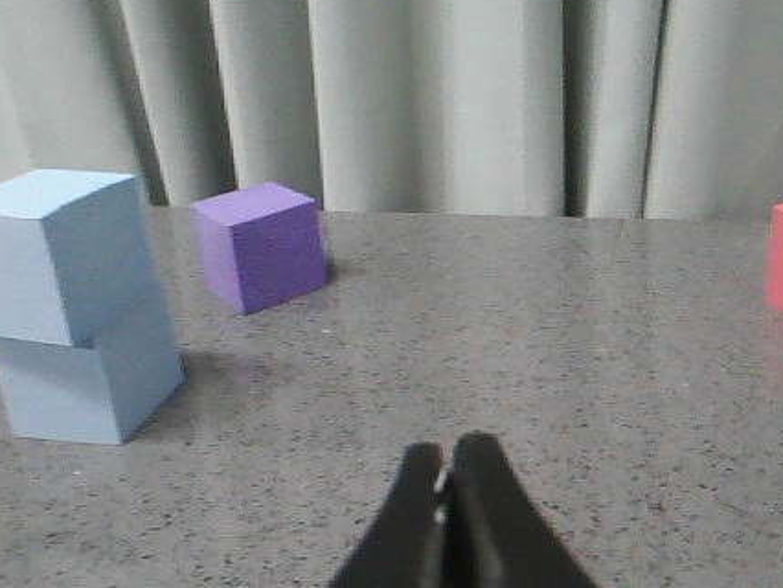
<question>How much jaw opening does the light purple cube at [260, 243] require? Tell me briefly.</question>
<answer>About 7.8 centimeters, judging by the image.</answer>
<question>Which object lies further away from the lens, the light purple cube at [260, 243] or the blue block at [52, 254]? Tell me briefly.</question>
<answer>The light purple cube is further away.</answer>
